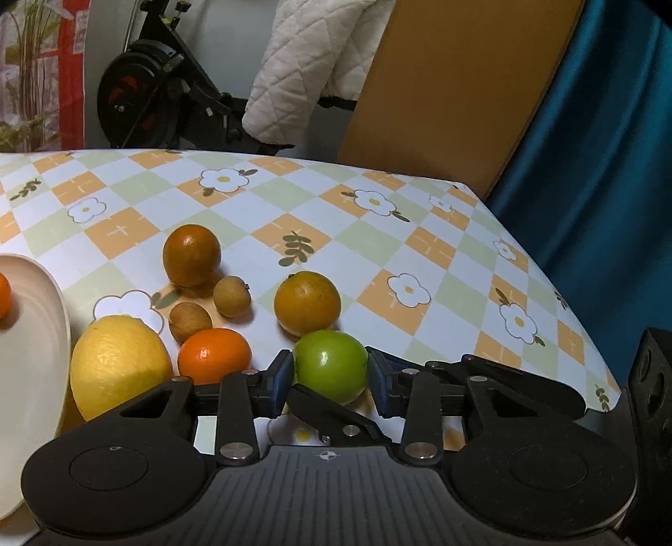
depth reading for point [308, 93]:
621 millimetres.
depth reading for point [213, 157]:
357 millimetres.
depth reading for point [143, 213]:
251 millimetres.
